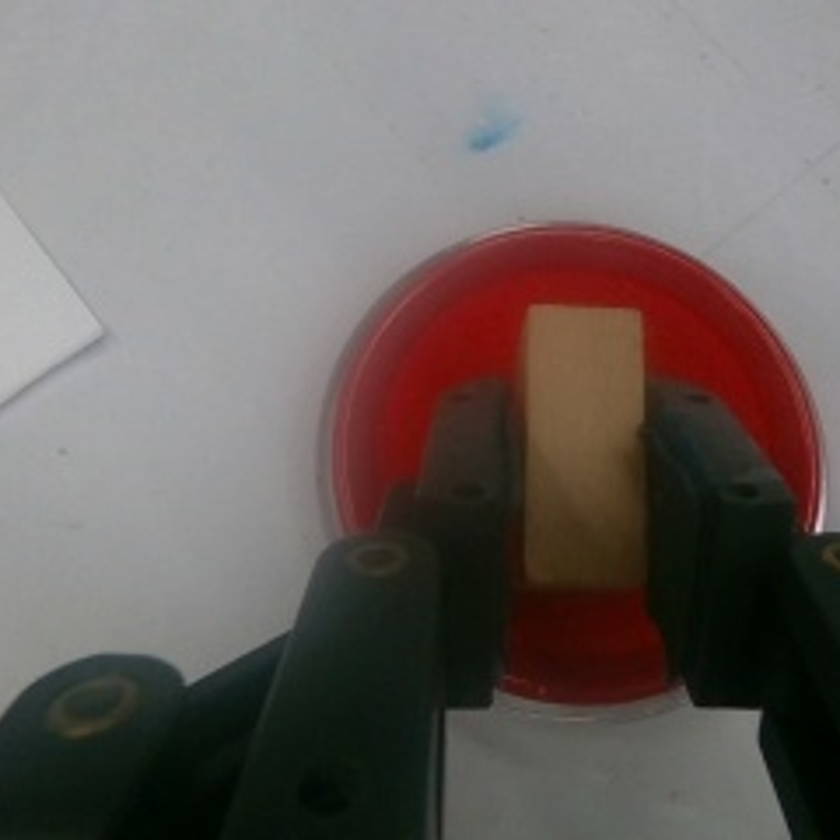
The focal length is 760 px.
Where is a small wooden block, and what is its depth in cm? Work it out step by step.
Pixel: (582, 435)
Edge pixels: (584, 309), (584, 589)
Size in pixels = 589 − 309 = 280 px
Real size ≈ 3.3 cm
Depth = focal length × real size ÷ size in pixels = 760 × 3.3 ÷ 280 = 9.0 cm
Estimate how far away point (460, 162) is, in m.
0.146
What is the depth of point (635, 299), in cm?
12.8
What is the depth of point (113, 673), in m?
0.061
